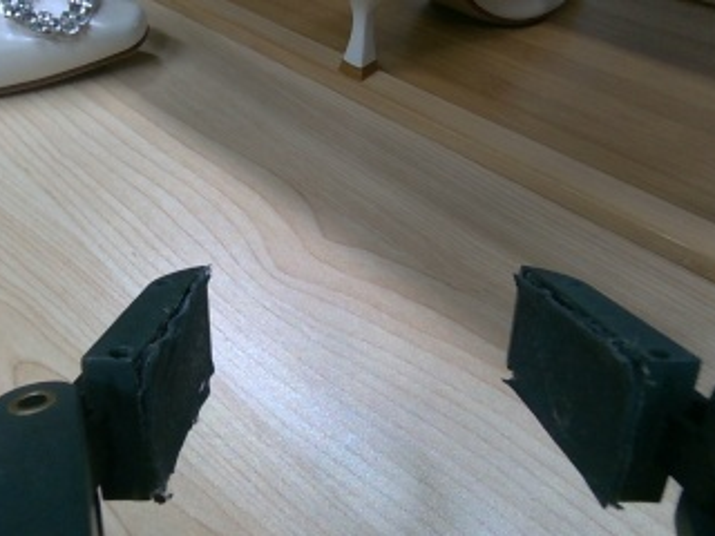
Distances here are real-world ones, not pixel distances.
### How much is the distance from the point at x=168, y=320 to the point at x=246, y=327? Use a full sentence.
The estimated distance from the point at x=246, y=327 to the point at x=168, y=320 is 105 millimeters.

### How much further from the lens than the point at x=582, y=501 is the point at x=253, y=81? Use a full sentence.
With the point at x=582, y=501 set to zero depth, the point at x=253, y=81 sits at 125 millimeters.

### Figure out whether the point at x=345, y=123 or the point at x=313, y=253 is nearer the camera. Use a full sentence.
Between the point at x=313, y=253 and the point at x=345, y=123, the lens is nearest to the point at x=313, y=253.

### The point at x=246, y=327 and the point at x=12, y=155: how much farther off is the second one? Use a full sentence.
The distance from the camera to the point at x=12, y=155 exceeds that to the point at x=246, y=327 by 54 millimeters.

